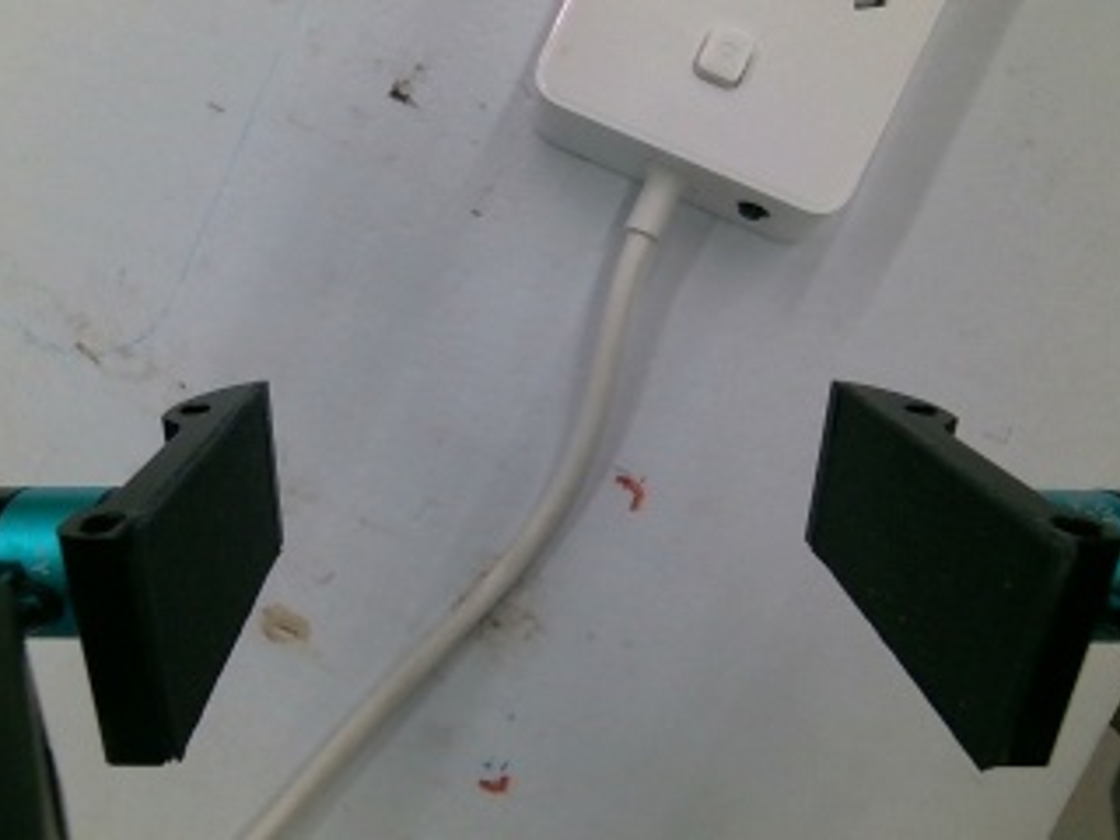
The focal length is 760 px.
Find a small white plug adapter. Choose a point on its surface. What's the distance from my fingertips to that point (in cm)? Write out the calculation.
Where the fingertips would meet: pixel (544, 470), depth: about 11.4 cm
Small white plug adapter: pixel (740, 92), depth: about 18.8 cm
Forward = object depth - fingertip depth = 18.8 - 11.4 = 7.4 cm
Right of the fingertips: about 5.5 cm
Down from the fingertips: about -8.9 cm
Total distance = sqrt(forward^2 + right^2 + down^2) = sqrt(7.4^2 + 5.5^2 + (-8.9)^2) = 12.8 cm
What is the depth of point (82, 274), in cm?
23.8
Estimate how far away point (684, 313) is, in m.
0.22
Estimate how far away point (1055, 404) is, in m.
0.21
